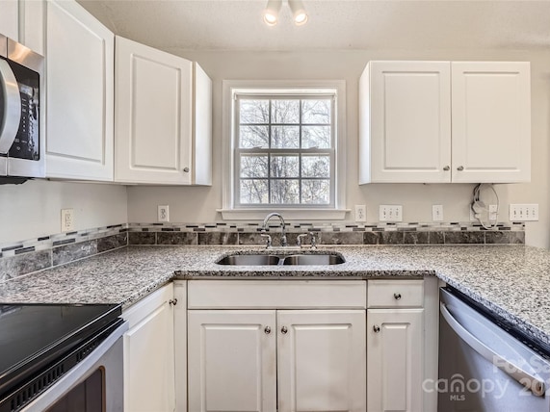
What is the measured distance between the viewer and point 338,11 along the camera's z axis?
184 cm

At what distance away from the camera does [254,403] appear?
141 centimetres

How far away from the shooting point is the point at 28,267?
133cm

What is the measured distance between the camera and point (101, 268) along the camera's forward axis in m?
1.45

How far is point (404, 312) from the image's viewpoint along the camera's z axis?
138 cm

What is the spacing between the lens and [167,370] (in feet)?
4.49

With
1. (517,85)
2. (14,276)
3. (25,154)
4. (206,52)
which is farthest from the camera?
(206,52)

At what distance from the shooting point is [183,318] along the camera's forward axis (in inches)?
55.8

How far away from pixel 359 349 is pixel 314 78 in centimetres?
179

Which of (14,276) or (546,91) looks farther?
(546,91)

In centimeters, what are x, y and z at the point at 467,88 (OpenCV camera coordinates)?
(118, -72, 171)

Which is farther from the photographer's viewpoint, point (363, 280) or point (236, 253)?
point (236, 253)

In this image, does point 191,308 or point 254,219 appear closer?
point 191,308

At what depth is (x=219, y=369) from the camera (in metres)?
1.41

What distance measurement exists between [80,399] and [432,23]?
2618mm

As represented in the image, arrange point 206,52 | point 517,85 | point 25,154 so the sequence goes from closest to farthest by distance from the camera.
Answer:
point 25,154 < point 517,85 < point 206,52

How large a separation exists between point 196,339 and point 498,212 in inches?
85.7

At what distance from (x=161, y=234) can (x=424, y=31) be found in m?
2.33

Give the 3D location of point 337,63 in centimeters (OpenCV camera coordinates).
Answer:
(46, -104, 207)

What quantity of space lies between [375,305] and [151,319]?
103 centimetres

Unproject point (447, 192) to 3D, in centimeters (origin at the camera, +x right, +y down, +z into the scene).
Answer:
(125, -10, 203)

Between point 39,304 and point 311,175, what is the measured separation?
169cm

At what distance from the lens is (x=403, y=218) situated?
6.71 ft
